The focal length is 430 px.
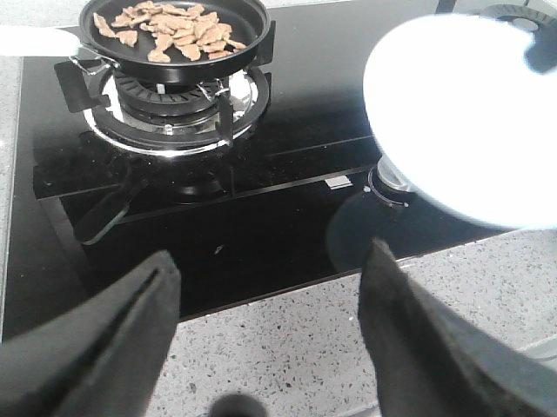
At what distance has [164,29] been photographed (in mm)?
393

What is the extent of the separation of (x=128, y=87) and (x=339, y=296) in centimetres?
26.5

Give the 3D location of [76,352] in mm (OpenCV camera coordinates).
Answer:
(-32, 26, 69)

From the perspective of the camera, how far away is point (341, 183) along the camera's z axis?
37.9 cm

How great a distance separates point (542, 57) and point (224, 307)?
1.018 ft

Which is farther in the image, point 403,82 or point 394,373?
point 403,82

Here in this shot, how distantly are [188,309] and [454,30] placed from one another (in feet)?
0.984

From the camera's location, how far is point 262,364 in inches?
10.84

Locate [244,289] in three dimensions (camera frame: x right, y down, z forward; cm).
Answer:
(-2.4, 7.2, 30.5)

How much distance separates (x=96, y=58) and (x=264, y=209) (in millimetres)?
202

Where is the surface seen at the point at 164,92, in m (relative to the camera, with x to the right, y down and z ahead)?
(-0.107, -0.090, 0.398)

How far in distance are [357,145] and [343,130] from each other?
0.079ft

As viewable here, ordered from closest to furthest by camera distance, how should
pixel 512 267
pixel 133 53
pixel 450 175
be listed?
pixel 450 175
pixel 512 267
pixel 133 53

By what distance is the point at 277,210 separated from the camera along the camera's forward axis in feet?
1.162

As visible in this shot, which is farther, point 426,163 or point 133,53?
point 133,53

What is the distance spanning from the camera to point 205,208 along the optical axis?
0.351m

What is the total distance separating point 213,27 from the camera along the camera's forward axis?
1.313ft

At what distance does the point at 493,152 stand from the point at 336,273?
0.138 m

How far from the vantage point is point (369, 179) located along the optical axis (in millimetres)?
385

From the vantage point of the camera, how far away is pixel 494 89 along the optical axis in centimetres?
33.3

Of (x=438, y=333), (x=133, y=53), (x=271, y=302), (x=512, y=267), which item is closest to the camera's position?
(x=438, y=333)

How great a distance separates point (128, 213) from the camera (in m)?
0.343
